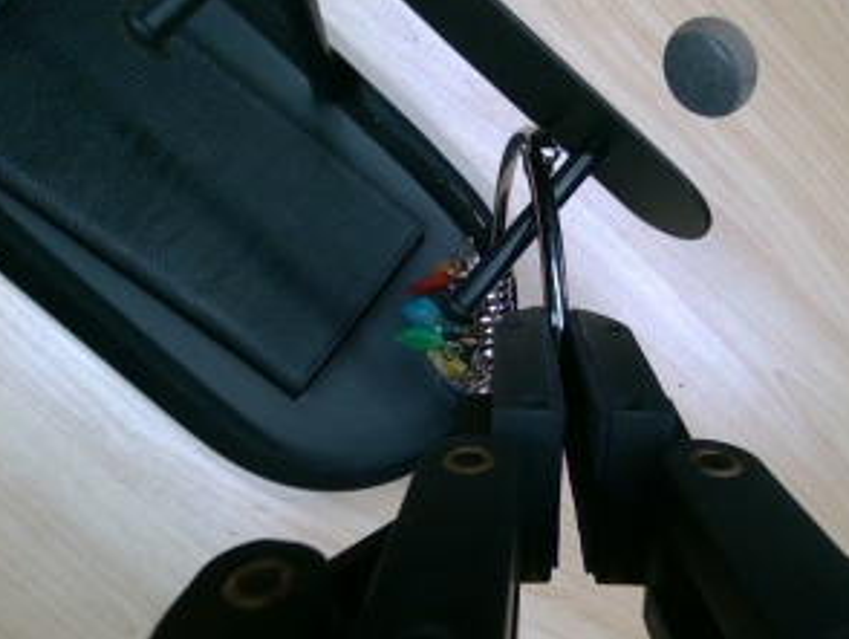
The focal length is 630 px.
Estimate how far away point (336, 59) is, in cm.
27.5
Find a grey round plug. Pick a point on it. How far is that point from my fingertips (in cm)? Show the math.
Where the fingertips would meet: at (553, 389), depth ≈ 11.2 cm
Grey round plug: at (708, 65), depth ≈ 29.8 cm
Forward = object depth − fingertip depth = 29.8 − 11.2 = 18.6 cm
Right of the fingertips ≈ 9.0 cm
Down from the fingertips ≈ -14.1 cm
Straight-line distance = √(forward² + right² + down²) = √(18.6² + 9.0² + (-14.1)²) = 25.0 cm
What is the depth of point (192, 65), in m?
0.266
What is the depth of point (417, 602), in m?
0.054
